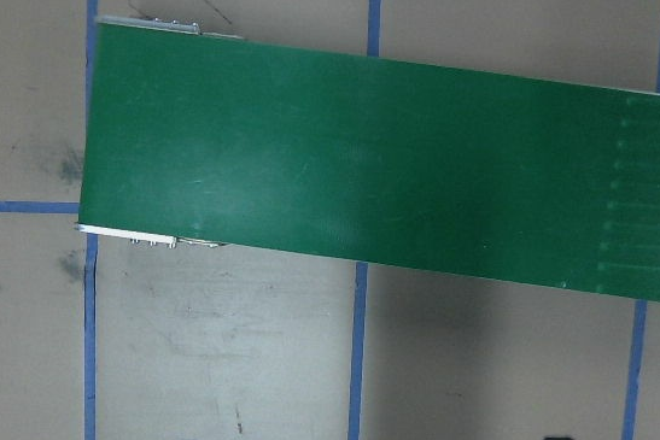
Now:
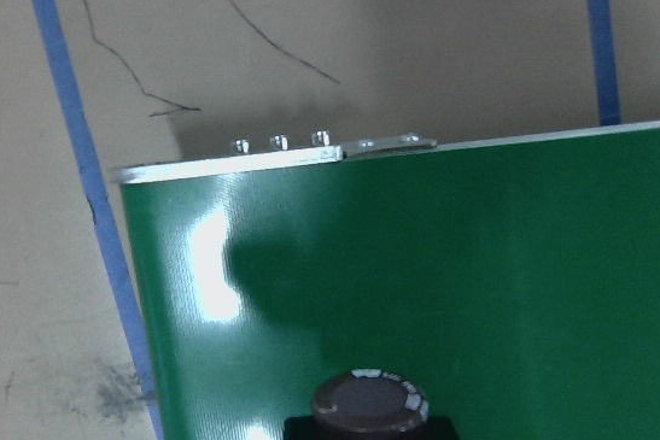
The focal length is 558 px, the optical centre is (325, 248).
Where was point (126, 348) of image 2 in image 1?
[83, 141]
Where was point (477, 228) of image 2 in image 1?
[255, 83]
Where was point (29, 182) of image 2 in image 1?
[59, 37]
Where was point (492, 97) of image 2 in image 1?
[309, 49]
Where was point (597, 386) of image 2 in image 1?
[300, 178]
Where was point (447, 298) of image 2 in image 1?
[234, 114]
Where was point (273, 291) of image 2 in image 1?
[153, 90]
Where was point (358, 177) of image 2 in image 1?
[204, 45]
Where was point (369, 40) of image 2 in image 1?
[251, 5]
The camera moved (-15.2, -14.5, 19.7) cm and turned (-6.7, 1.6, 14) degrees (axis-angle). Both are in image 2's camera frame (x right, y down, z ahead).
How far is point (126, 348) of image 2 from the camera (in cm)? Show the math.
Match in image 1: (83, 141)
Lens distortion: small
With the camera's turn undone = (83, 141) rotated by (6.7, -1.6, -14) degrees = (31, 137)
Disparity in y = 137 - 348 = -211 px
Pixels from centre = 137 - 248 = -111 px
Depth = (focal length * move down - pixels from centre * move ahead) / disparity = (558 * (-14.5) - (-111) * 19.7) / (-211) = (-8091 - (-2186.7)) / (-211) = -5904.3 / (-211) = 28.0 cm
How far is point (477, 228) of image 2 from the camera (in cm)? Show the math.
Match in image 1: (255, 83)
Lens distortion: small
With the camera's turn undone = (255, 83) rotated by (6.7, -1.6, -14) degrees = (188, 34)
Disparity in x = 188 - 477 = -289 px
Pixels from centre = 188 - 325 = -137 px
Depth = (focal length * move right - pixels from centre * move ahead) / disparity = (558 * (-15.2) - (-137) * 19.7) / (-289) = (-8481.6 - (-2698.9)) / (-289) = -5782.7 / (-289) = 20.0 cm
